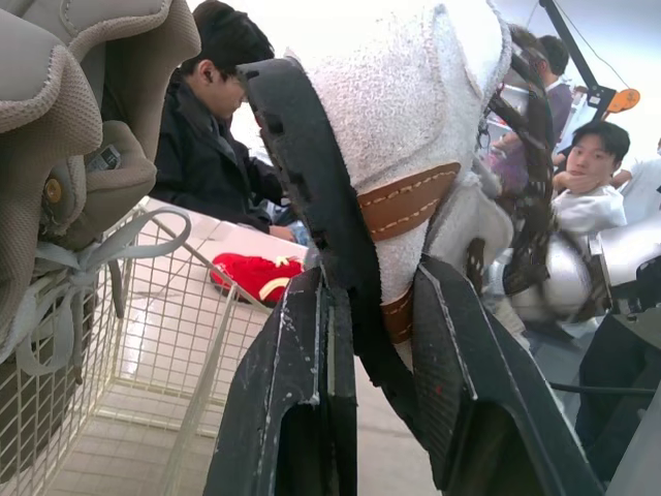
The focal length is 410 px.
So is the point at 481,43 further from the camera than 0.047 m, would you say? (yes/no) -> Yes
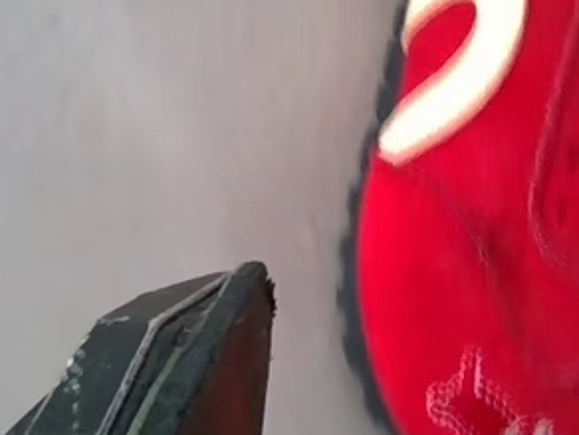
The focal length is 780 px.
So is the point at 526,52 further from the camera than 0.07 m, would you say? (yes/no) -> Yes
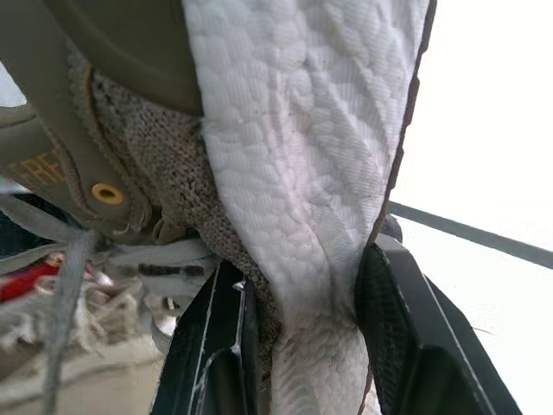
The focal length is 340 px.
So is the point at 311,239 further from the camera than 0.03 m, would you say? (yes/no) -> Yes
